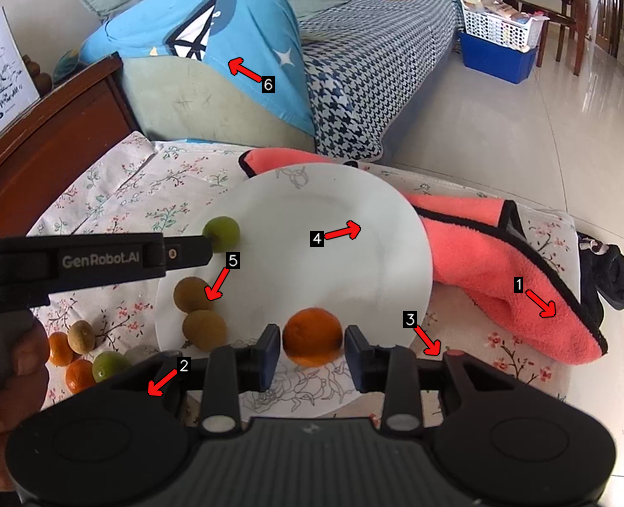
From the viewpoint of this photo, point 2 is 2.4 inches away.
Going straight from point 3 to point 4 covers 4.0 inches.
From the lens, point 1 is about 5.5 inches away.
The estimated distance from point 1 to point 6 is 14.4 inches.
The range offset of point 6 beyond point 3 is 4.4 inches.
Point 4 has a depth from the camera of 8.8 inches.
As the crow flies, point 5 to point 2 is 5.9 inches.
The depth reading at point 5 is 8.2 inches.
